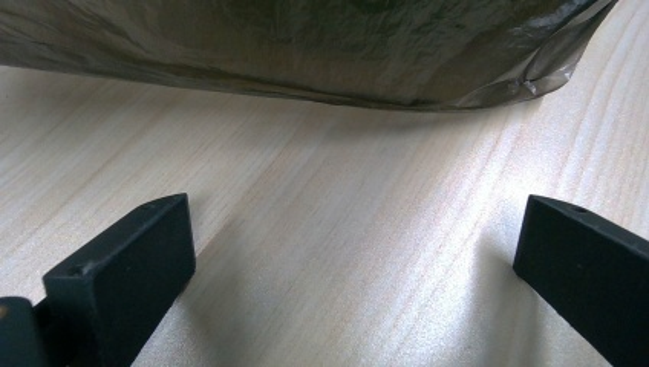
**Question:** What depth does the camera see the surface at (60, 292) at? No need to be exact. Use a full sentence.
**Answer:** In this image, the depth of the surface at (60, 292) is roughly 5 cm.

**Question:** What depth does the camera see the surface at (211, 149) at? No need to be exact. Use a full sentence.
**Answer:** In this image, the depth of the surface at (211, 149) is roughly 11 cm.

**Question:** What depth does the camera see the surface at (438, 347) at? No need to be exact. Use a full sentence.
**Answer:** In this image, the depth of the surface at (438, 347) is roughly 9 cm.

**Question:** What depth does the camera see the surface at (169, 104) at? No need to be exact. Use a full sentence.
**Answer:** In this image, the depth of the surface at (169, 104) is roughly 12 cm.

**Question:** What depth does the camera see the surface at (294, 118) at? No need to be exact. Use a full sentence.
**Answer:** In this image, the depth of the surface at (294, 118) is roughly 12 cm.

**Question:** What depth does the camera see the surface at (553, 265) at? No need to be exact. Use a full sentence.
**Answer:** In this image, the depth of the surface at (553, 265) is roughly 7 cm.

